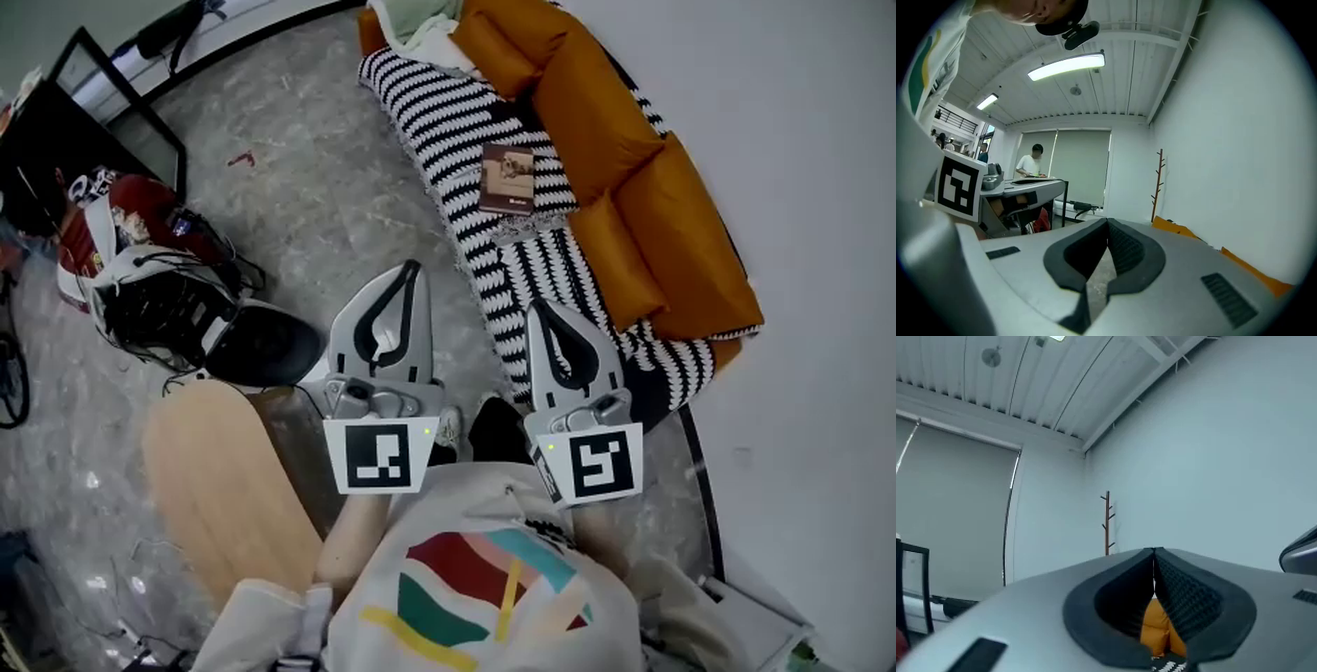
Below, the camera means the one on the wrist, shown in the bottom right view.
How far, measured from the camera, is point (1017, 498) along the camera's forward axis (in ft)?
7.385

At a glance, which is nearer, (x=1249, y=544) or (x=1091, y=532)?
(x=1249, y=544)

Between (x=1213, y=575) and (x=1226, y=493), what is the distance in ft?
3.455

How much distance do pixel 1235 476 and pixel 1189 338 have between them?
4.849ft

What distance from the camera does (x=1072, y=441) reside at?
113.67 inches

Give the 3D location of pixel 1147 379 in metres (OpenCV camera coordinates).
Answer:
(0.393, -1.432, 1.418)

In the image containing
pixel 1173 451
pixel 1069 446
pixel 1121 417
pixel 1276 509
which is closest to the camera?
pixel 1276 509

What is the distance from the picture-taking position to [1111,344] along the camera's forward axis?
122.5 cm

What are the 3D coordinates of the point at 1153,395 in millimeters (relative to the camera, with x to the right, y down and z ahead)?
(517, -1338, 1577)

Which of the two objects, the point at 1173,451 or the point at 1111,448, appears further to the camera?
the point at 1111,448

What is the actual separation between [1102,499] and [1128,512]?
0.654 m

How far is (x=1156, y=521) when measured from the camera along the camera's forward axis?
1.366m

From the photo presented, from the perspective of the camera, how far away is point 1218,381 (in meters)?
0.831

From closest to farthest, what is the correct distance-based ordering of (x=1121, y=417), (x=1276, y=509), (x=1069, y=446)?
(x=1276, y=509), (x=1121, y=417), (x=1069, y=446)

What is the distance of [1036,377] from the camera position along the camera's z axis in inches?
65.79

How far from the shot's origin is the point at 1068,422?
2.553m

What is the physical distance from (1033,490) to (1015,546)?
31.48 inches

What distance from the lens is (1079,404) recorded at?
213.1 centimetres

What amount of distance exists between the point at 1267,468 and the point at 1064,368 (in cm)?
232.0

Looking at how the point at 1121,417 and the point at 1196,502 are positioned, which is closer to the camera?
the point at 1196,502

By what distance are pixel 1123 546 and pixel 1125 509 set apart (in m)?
0.400

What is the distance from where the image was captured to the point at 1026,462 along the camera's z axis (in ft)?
7.897

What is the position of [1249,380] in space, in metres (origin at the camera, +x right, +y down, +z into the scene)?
(0.994, -0.881, 0.596)
